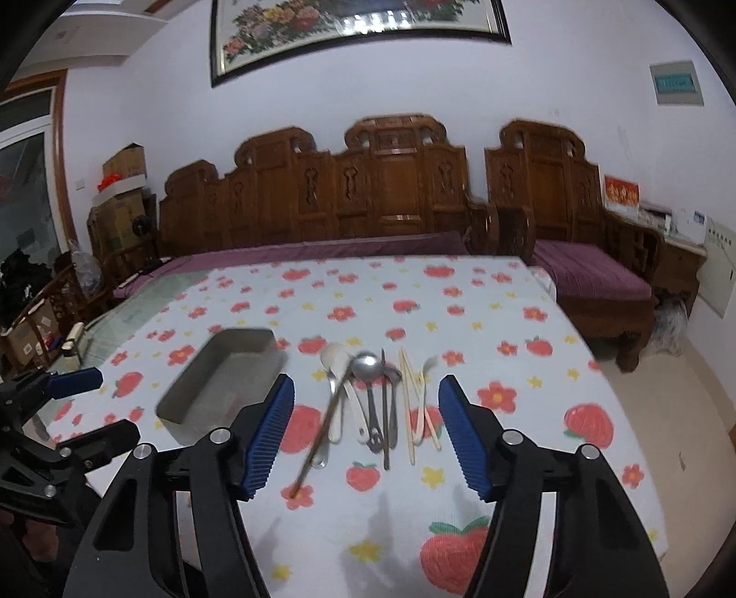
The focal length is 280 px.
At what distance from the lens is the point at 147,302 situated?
73.8 centimetres

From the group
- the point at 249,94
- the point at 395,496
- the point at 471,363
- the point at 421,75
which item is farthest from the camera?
the point at 249,94

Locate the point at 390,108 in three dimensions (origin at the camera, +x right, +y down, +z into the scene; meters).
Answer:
(0.126, -1.047, 1.195)

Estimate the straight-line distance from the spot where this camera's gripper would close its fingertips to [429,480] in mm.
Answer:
191

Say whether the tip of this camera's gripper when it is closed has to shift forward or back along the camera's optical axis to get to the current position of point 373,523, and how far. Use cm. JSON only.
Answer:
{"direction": "forward", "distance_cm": 8.3}

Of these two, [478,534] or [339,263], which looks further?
[339,263]

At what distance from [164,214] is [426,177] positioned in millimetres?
1837

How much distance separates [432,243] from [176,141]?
6.267ft

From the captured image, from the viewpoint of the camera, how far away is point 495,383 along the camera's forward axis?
35.2 centimetres

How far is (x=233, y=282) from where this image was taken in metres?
0.779

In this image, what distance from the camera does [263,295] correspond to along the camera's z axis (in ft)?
2.191

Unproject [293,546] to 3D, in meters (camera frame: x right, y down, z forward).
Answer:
(-0.069, 0.221, 0.190)

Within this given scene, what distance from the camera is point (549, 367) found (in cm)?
35.9

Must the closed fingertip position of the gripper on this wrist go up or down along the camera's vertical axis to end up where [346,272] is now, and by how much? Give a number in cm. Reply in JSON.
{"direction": "up", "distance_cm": 13.7}

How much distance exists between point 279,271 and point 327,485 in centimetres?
66.3

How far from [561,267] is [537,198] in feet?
1.835

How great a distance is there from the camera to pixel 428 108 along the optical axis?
1160mm

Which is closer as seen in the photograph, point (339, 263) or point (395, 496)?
point (395, 496)

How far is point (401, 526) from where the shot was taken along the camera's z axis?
20.6 cm

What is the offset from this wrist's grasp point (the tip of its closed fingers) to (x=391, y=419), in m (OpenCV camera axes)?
(0.029, 0.095, 0.194)

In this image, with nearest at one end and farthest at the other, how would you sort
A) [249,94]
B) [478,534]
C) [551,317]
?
[478,534] < [551,317] < [249,94]

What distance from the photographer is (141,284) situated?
125.7 cm

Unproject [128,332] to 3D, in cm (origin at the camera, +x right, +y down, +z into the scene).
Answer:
(-65.9, 6.2, 57.7)

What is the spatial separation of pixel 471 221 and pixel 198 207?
1.659 meters

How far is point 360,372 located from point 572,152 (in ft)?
5.253

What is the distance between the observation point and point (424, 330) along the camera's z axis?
0.482 metres

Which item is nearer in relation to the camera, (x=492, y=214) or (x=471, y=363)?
(x=471, y=363)
